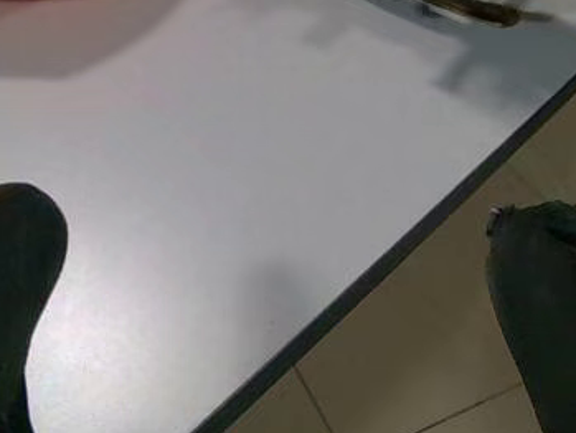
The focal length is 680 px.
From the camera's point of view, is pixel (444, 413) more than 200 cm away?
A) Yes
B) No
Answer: B)
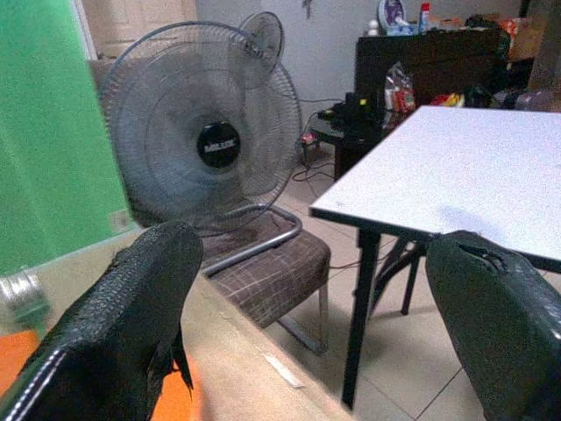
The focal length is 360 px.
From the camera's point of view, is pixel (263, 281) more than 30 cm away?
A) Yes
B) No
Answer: A)
